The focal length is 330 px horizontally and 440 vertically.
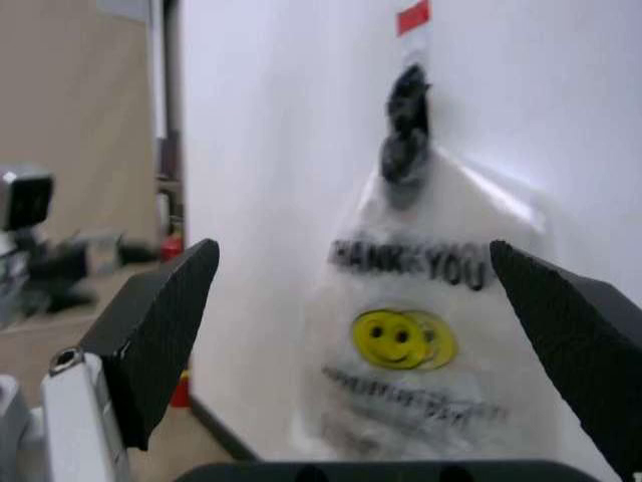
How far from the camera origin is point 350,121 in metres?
0.535

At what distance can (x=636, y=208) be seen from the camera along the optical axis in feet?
0.980

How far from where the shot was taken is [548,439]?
33.9 centimetres

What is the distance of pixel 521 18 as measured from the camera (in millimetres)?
360

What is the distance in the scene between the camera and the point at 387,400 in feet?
1.454

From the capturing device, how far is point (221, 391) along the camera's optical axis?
34.37 inches

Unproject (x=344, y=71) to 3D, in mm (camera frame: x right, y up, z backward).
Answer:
(45, 215, -541)

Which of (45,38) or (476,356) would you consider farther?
(45,38)

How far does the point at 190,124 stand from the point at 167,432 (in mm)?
694

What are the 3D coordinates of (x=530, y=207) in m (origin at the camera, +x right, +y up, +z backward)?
(0.226, 0.029, -0.342)

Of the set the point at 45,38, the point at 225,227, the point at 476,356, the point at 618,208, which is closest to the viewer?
the point at 618,208

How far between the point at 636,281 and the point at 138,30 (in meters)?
2.466

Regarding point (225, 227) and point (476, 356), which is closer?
point (476, 356)

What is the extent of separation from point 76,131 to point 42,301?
1931 mm

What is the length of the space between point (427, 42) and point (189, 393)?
981 mm

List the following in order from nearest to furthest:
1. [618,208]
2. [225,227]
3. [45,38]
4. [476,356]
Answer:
[618,208] → [476,356] → [225,227] → [45,38]

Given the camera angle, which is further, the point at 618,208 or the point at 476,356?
the point at 476,356

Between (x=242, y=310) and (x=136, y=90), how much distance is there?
177.8 cm

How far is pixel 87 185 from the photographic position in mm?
1857

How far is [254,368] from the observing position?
2.489 feet

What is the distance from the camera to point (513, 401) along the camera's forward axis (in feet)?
1.181

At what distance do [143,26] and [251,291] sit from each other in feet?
6.449

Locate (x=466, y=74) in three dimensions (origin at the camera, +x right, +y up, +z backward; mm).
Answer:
(187, 158, -403)
